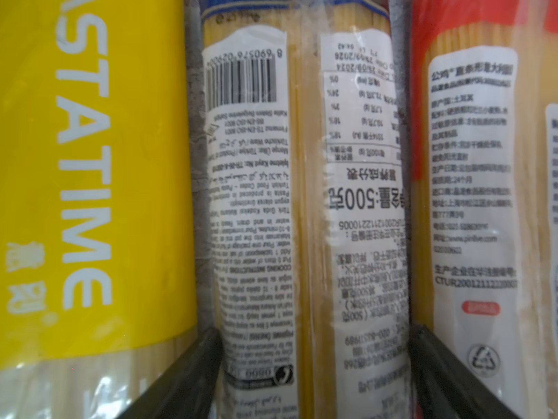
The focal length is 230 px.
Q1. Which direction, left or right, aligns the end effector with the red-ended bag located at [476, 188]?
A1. right

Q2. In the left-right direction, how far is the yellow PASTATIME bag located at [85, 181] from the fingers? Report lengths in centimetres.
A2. left 7.9

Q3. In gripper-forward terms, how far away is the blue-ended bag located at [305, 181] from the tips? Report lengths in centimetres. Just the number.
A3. 2.6

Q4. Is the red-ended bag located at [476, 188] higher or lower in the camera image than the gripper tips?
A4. Higher.

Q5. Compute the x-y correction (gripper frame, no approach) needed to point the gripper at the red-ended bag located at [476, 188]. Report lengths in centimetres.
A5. right 6.7, then up 5.1

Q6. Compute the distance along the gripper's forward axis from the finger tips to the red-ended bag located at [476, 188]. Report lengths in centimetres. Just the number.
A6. 2.4

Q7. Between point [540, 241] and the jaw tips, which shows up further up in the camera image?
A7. Point [540, 241].

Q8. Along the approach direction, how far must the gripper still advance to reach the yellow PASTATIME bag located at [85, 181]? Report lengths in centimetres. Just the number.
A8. 1.7

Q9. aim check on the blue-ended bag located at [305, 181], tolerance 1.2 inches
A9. No.

